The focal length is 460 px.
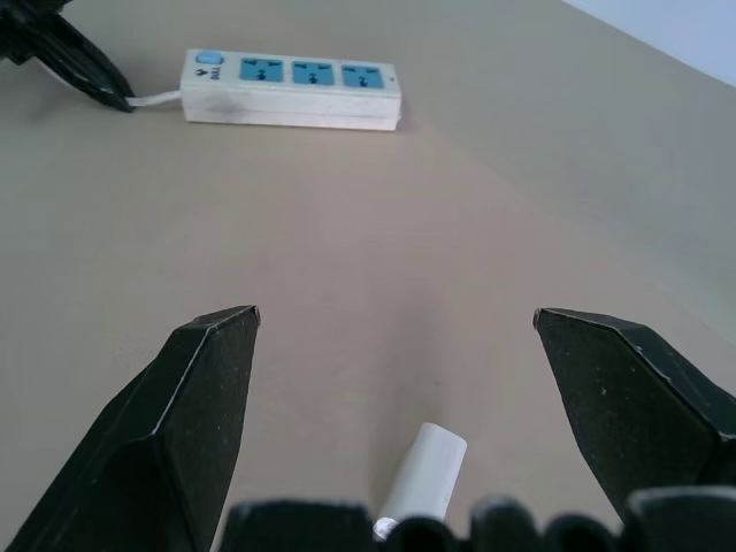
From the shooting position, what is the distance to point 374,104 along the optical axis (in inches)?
15.16

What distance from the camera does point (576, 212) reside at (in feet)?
1.236

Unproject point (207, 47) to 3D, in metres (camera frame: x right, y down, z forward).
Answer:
(-0.148, -0.218, 0.434)

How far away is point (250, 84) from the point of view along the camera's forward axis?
0.360m

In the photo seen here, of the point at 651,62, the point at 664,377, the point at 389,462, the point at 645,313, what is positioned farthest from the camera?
the point at 651,62

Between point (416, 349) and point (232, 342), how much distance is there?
20.0 cm

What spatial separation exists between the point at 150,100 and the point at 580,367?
0.381m

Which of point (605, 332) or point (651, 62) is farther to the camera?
point (651, 62)

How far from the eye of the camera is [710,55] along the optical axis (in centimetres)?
51.1

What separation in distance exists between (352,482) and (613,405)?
17.6cm

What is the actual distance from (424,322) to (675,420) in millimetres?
225

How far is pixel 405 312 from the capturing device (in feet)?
0.951

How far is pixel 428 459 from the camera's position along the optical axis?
0.747 ft

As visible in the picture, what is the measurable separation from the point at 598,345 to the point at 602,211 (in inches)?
13.83

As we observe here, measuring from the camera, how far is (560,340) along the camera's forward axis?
0.092 m

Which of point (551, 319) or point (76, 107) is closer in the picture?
point (551, 319)

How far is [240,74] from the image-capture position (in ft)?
1.198

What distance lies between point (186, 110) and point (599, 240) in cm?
34.5

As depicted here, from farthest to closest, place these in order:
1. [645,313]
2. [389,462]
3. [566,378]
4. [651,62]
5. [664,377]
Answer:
1. [651,62]
2. [645,313]
3. [389,462]
4. [566,378]
5. [664,377]

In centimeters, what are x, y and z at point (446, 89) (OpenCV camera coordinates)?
(8.6, -18.8, 45.8)

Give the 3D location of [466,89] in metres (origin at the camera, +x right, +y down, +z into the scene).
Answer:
(0.107, -0.190, 0.463)

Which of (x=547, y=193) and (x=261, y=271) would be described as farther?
(x=547, y=193)

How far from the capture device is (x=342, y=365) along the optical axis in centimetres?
26.1
